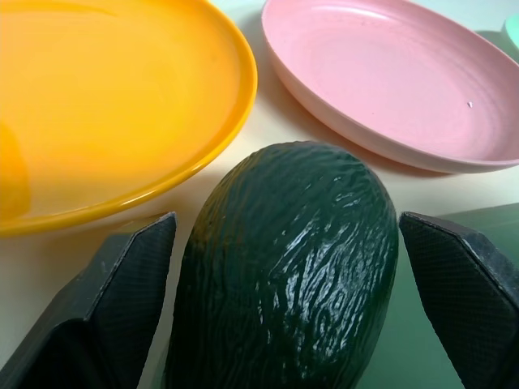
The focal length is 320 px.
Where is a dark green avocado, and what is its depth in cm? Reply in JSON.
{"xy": [289, 263], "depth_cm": 6.6}
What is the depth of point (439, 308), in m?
0.079
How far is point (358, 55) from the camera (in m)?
0.236
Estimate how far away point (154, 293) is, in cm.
7.9
